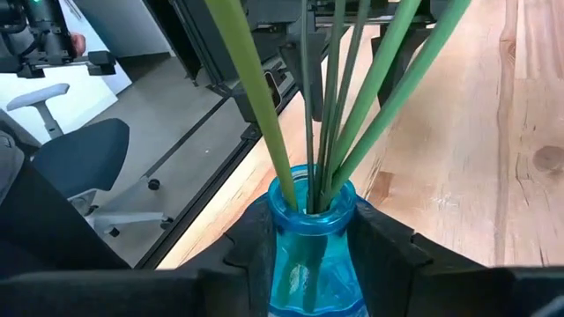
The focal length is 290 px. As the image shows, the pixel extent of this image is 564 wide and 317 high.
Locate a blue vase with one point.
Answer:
(310,251)

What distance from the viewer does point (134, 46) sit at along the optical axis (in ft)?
11.850

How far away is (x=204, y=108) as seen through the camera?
2348 mm

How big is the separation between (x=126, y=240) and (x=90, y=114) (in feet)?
6.599

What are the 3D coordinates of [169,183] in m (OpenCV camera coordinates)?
(-0.720, 0.152, 1.738)

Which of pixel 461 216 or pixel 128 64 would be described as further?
pixel 128 64

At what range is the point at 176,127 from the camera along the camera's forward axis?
88.66 inches

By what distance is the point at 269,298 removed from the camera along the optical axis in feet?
0.280

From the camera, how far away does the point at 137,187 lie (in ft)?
5.848

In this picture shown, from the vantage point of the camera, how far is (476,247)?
6.99 inches

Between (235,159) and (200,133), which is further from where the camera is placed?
(200,133)

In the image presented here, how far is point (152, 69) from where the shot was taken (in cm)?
352.7

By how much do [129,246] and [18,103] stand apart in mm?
797

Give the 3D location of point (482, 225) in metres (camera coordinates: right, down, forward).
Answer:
(0.128, 0.044, 0.186)

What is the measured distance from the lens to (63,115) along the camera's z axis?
8.653 ft

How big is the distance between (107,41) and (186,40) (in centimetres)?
184.7

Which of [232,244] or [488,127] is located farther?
[488,127]

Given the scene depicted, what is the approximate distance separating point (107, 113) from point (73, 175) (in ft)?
7.161
